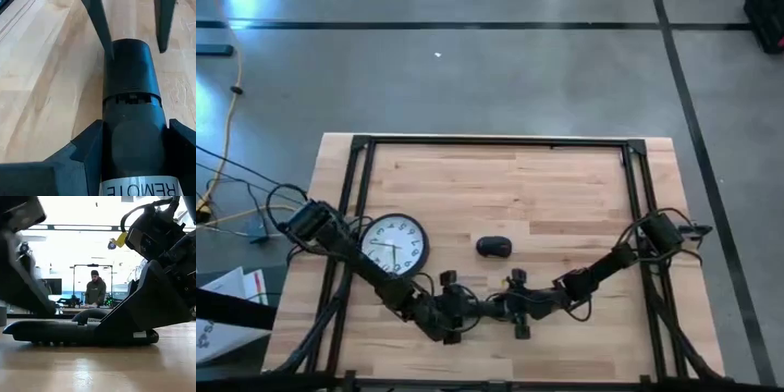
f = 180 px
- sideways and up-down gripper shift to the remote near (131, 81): 0.5 cm to the left, 2.5 cm up
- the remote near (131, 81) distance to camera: 11.6 cm
